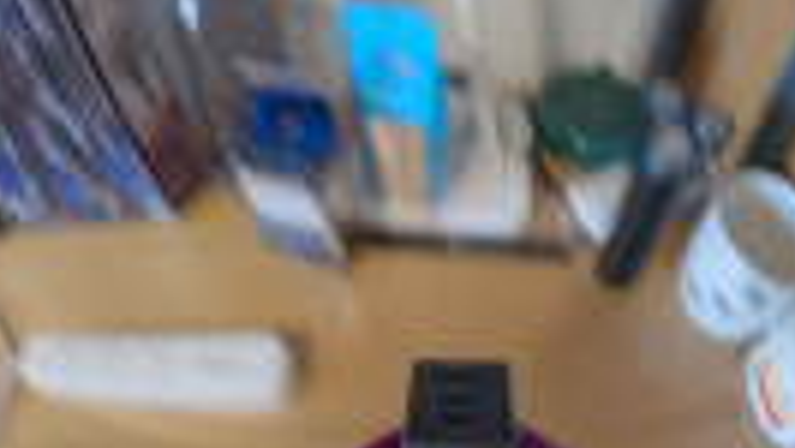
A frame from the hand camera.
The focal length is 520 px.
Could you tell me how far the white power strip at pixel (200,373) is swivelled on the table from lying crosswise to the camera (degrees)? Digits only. 3
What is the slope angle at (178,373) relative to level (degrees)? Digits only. 3
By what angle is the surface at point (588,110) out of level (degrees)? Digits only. 3
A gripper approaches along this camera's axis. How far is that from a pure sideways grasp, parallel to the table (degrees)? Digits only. 53
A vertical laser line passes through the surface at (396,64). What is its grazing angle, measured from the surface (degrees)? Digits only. 1
